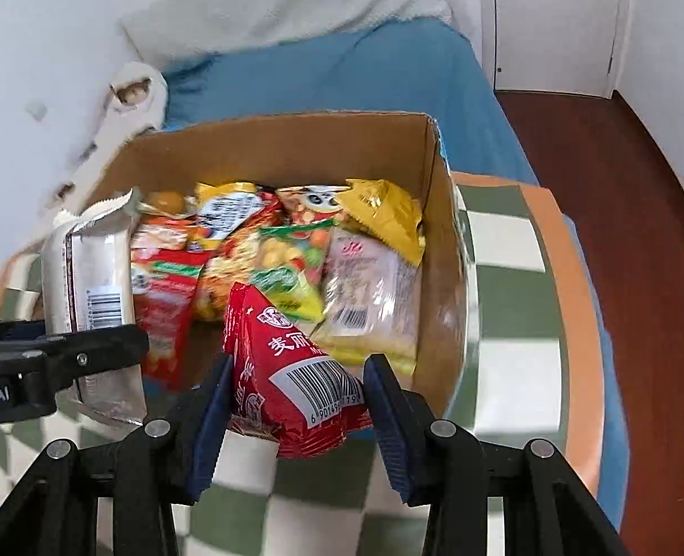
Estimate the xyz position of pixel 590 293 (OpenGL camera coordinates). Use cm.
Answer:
(24.5, -1.6, -27.4)

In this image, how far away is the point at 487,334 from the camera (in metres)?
0.27

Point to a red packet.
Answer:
[285,369]

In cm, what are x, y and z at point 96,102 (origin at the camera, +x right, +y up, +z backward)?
(-106.4, 79.1, -109.5)

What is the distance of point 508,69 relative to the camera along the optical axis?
146.4cm

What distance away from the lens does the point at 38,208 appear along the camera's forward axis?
2.867 ft

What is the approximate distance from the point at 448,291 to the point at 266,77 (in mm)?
1261

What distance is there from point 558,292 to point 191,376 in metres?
0.35

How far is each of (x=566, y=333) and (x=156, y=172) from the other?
0.46 m

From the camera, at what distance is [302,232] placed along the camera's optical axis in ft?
0.94

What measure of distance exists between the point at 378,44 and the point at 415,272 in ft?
4.01

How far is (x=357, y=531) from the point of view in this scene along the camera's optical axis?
0.734 feet

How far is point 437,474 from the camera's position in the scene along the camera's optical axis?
0.223 ft

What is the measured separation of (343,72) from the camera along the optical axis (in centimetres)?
105.5

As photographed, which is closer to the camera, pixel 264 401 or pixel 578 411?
pixel 264 401

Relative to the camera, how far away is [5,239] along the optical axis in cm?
73.6

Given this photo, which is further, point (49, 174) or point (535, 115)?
point (535, 115)

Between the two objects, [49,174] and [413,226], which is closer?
[413,226]
